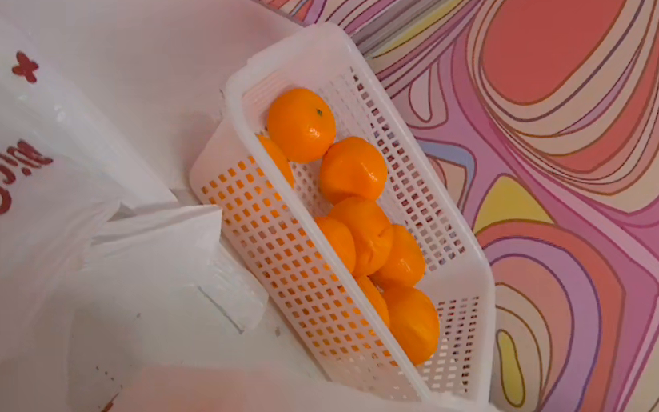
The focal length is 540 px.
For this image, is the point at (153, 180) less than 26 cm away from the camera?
No.
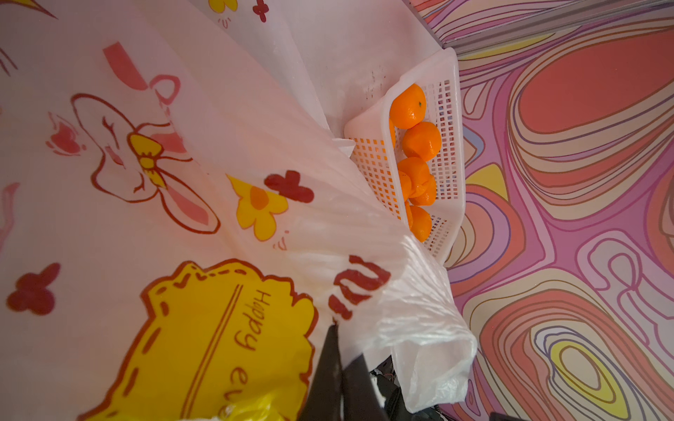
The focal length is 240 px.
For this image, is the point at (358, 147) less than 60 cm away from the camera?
Yes.
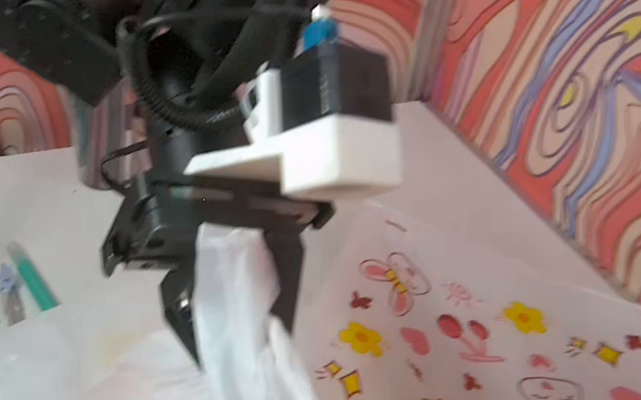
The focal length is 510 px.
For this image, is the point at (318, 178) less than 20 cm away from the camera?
Yes.
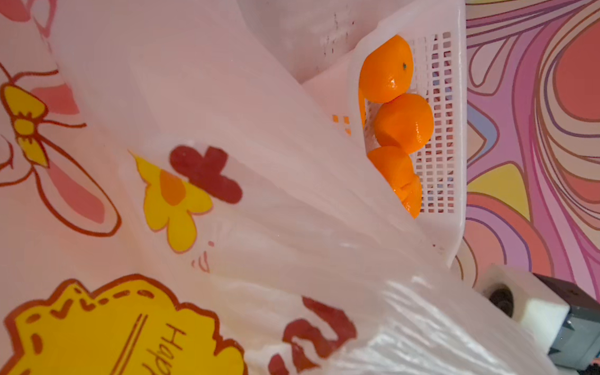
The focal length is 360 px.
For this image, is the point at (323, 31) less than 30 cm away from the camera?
No.
